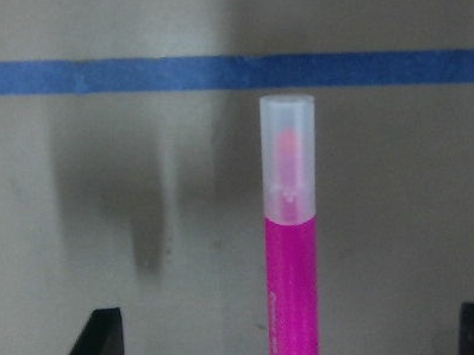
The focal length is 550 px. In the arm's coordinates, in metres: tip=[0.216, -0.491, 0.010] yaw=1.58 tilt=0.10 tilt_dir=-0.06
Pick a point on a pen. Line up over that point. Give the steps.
Pen: pixel (288, 284)
Spot straight below the gripper: (285, 303)
Offset right in the picture ≈ 0.001 m
Offset up in the picture ≈ 0.006 m
Picture right, in the arm's axes = (cos(yaw), sin(yaw)) = (cos(1.58), sin(1.58)) = (-0.009, 1.000)
Picture up, in the arm's axes = (-sin(yaw), cos(yaw)) = (-1.000, -0.009)
Move = offset right × picture right + offset up × picture up = 0.001 × (-0.009, 1.000) + 0.006 × (-1.000, -0.009) = (-0.006, 0.001) m
Goal = tip + move = (0.216, -0.491) + (-0.006, 0.001) = (0.210, -0.490) m
Distance to move = √((-0.006)² + 0.001²) = 0.006 m
Lined up before moving (within 0.02 m)? 0.006 < 0.02, so yes
